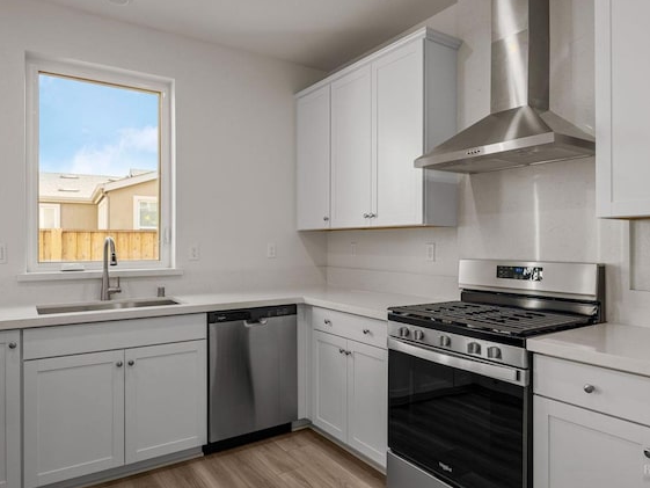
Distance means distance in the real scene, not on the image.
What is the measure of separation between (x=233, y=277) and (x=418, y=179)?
5.08ft

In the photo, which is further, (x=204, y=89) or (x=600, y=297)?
(x=204, y=89)

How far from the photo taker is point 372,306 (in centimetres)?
247

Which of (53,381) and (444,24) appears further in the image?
(444,24)

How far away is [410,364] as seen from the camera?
2101 millimetres

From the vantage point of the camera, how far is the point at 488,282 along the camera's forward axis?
244 cm

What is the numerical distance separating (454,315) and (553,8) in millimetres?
1522

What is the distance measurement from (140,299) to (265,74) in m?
1.85

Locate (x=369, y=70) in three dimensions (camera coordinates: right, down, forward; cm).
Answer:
(27, -105, 286)

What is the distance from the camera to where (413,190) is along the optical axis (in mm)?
2586

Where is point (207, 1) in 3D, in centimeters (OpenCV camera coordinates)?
(-67, -139, 272)

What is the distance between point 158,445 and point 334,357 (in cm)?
105

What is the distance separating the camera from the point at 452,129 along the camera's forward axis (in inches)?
105

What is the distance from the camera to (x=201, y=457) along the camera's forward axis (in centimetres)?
267

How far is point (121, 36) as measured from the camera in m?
2.95

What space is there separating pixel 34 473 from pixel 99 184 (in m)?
1.66

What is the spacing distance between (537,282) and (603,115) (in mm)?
807

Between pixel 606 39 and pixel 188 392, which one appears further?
pixel 188 392

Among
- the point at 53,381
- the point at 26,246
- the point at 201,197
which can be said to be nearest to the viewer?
the point at 53,381

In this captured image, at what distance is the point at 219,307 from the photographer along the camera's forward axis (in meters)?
2.67

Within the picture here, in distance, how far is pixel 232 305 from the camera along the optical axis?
2.71m

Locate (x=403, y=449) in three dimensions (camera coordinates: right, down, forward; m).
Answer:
(0.36, 0.93, 2.14)

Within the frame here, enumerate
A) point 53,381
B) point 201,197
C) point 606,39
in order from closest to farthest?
point 606,39 → point 53,381 → point 201,197
